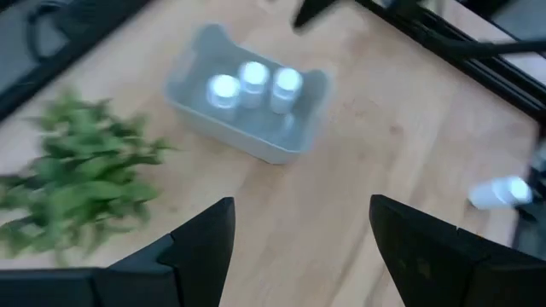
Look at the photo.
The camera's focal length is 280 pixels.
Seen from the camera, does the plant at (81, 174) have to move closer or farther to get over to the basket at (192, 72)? Farther.
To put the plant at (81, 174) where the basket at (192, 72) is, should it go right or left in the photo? Right.
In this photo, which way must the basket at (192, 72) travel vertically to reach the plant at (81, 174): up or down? Down.
